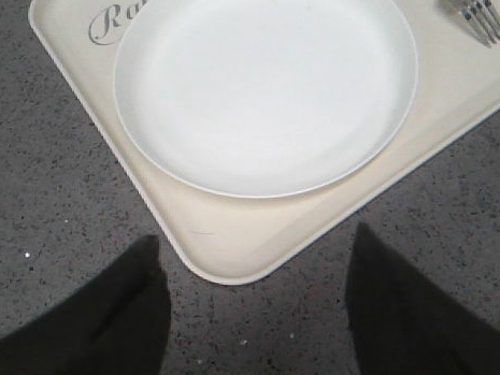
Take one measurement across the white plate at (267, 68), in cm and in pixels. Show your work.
Actual size ≈ 18.4 cm
Edge pixels: (114, 75), (416, 75)
Apparent size = 416 − 114 = 302 px
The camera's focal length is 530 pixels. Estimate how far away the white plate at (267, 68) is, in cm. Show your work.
Distance = focal length × actual size ÷ apparent size = 530 × 18.4 ÷ 302 = 32.3 cm
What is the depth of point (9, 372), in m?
0.07
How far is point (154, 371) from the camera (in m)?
0.11
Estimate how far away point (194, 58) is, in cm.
34.9
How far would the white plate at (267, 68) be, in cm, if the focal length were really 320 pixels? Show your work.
Distance = focal length × actual size ÷ apparent size = 320 × 18.4 ÷ 302 = 19.5 cm
